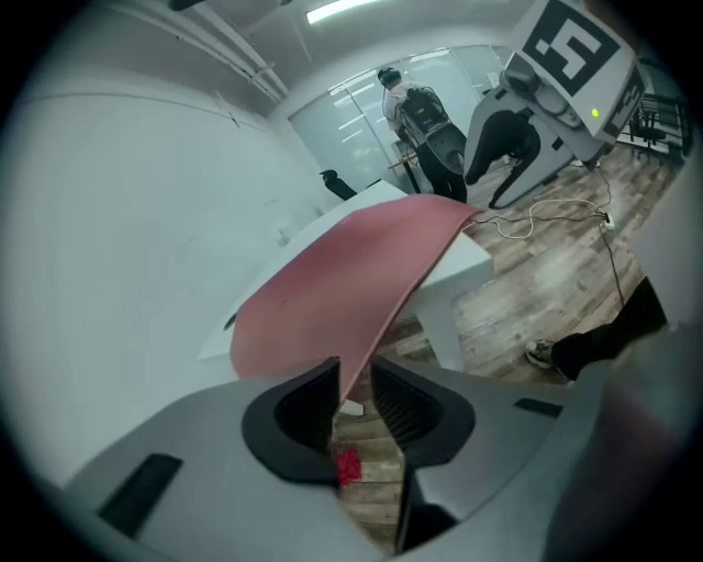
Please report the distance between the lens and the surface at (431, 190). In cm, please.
About 257.1 cm.
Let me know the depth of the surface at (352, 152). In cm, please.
Depth: 248.4 cm.
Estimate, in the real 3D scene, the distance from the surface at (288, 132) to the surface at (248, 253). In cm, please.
I'd say 286.7 cm.
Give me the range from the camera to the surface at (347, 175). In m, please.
That's 2.692 m.
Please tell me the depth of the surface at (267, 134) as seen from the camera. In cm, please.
The camera is 181.6 cm from the surface at (267, 134).
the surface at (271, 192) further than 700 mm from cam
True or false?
True
